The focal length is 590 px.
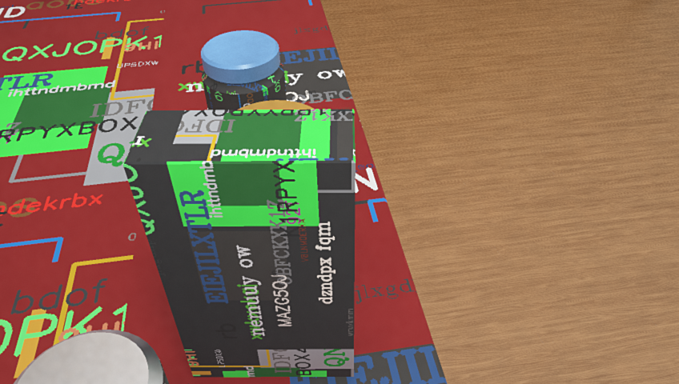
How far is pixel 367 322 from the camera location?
37.9 cm

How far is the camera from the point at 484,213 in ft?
5.592

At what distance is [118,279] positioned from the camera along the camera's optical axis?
0.409m

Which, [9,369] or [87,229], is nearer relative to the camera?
[9,369]

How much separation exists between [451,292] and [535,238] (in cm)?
31.4

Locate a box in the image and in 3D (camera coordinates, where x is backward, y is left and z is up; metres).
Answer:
(252,235), at (-0.270, 0.040, -0.020)

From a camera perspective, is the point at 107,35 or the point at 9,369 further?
the point at 107,35

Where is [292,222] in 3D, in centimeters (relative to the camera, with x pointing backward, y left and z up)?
(-26.4, 2.1, -1.4)

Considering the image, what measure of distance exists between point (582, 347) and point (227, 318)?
4.134 ft

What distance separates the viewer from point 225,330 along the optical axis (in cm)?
31.9

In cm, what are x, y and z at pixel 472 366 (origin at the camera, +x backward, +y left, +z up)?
(-133.6, -30.0, -39.4)

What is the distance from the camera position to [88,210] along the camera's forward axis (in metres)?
0.461

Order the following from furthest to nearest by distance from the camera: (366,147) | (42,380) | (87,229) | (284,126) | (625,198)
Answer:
(625,198) → (366,147) → (87,229) → (284,126) → (42,380)

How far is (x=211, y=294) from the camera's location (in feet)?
0.980

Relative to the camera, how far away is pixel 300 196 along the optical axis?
253mm

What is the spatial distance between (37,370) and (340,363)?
17.6 centimetres

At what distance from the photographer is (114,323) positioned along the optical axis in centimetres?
38.1

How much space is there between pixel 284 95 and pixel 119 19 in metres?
0.375
